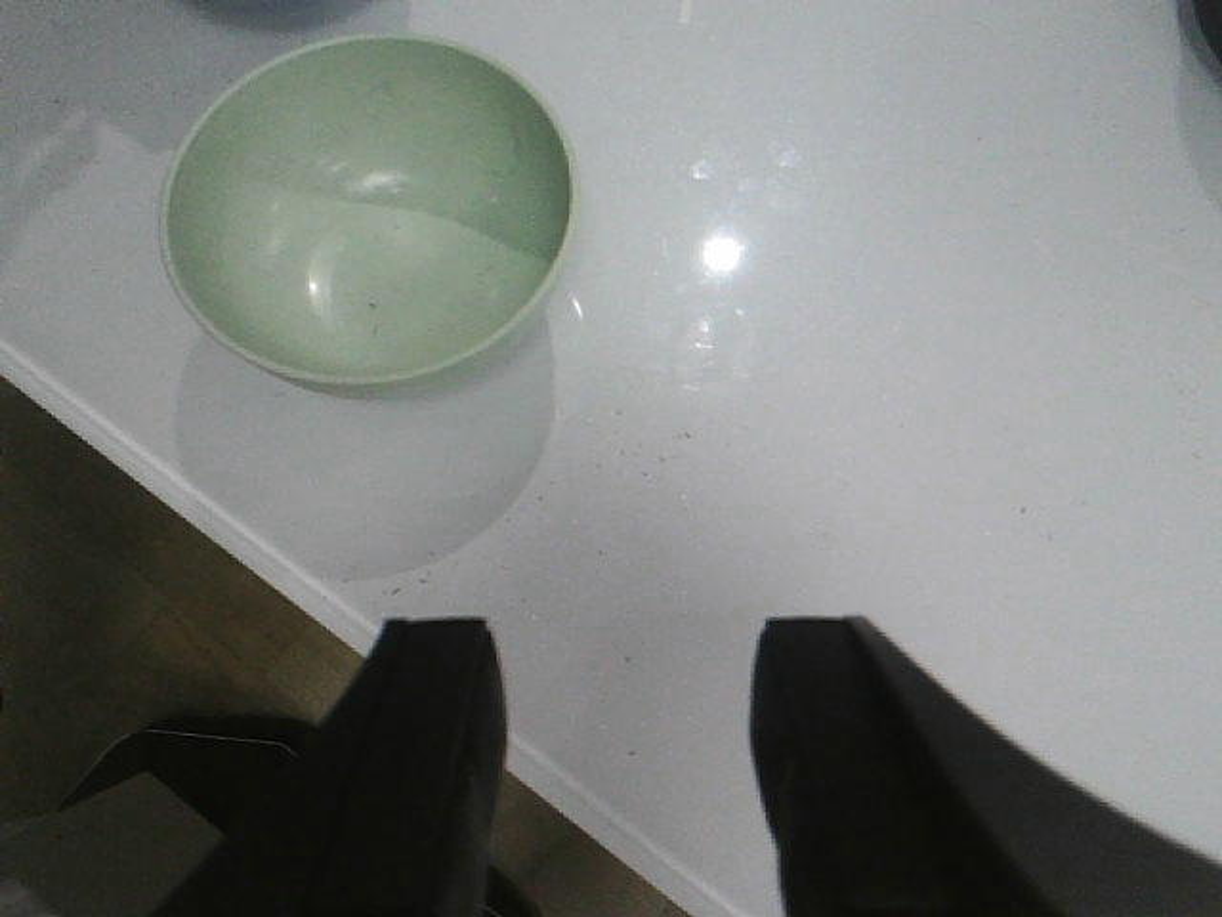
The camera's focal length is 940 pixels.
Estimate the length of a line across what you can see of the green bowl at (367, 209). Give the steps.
Physical size ~ 13.0 cm
Edge pixels: (163, 210), (569, 210)
Size in pixels = 569 - 163 = 406 px
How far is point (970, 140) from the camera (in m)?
0.385
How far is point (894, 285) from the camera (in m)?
0.361
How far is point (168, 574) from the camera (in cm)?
104.4
